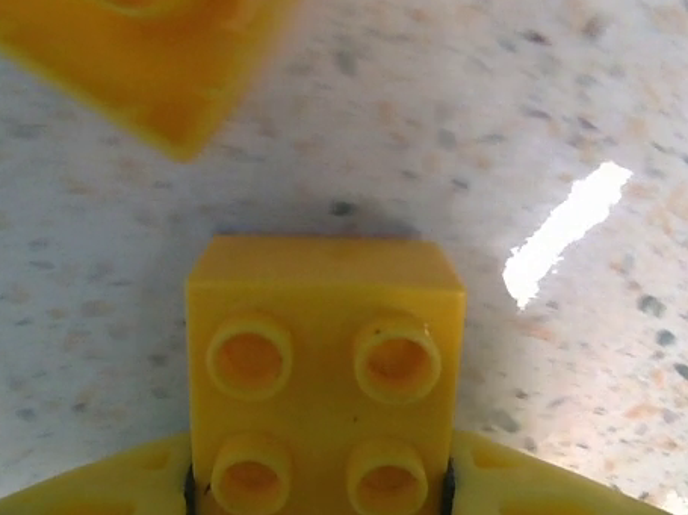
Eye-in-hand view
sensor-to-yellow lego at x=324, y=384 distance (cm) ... 7
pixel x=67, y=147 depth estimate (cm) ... 8
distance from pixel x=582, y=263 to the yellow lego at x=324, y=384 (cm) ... 4
